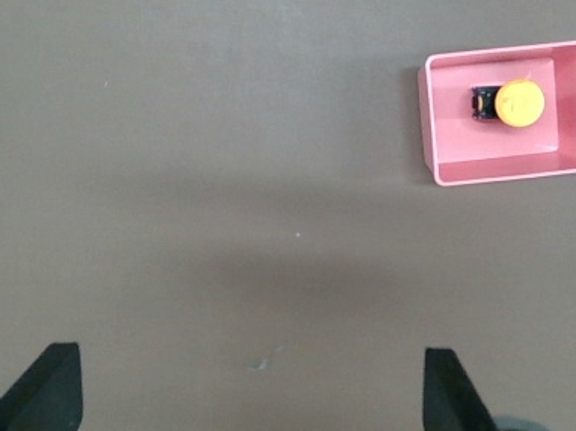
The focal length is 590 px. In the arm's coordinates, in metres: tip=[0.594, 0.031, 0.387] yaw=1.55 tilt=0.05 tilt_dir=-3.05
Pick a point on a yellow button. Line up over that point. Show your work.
Yellow button: at (519, 103)
Going straight down, the gripper lands at: (283, 186)
Error right in the picture ≈ 0.192 m
Error up in the picture ≈ 0.075 m
Picture right, in the arm's axes = (cos(yaw), sin(yaw)) = (cos(1.55), sin(1.55)) = (0.021, 1.000)
Picture up, in the arm's axes = (-sin(yaw), cos(yaw)) = (-1.000, 0.021)
Move = error right × picture right + error up × picture up = 0.192 × (0.021, 1.000) + 0.075 × (-1.000, 0.021) = (-0.071, 0.194) m
Target = tip + move = (0.594, 0.031) + (-0.071, 0.194) = (0.523, 0.225) m
Distance to move = √((-0.071)² + 0.194²) = 0.207 m
Lined up already (within 0.02 m)? 0.207 ≥ 0.02, so no
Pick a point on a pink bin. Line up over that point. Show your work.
Pink bin: at (465, 148)
Going straight down, the gripper lands at: (283, 186)
Error right in the picture ≈ 0.171 m
Error up in the picture ≈ 0.034 m
Picture right, in the arm's axes = (cos(yaw), sin(yaw)) = (cos(1.55), sin(1.55)) = (0.021, 1.000)
Picture up, in the arm's axes = (-sin(yaw), cos(yaw)) = (-1.000, 0.021)
Move = error right × picture right + error up × picture up = 0.171 × (0.021, 1.000) + 0.034 × (-1.000, 0.021) = (-0.030, 0.172) m
Target = tip + move = (0.594, 0.031) + (-0.030, 0.172) = (0.564, 0.203) m
Distance to move = √((-0.030)² + 0.172²) = 0.175 m
Lined up already (within 0.02 m)? 0.175 ≥ 0.02, so no
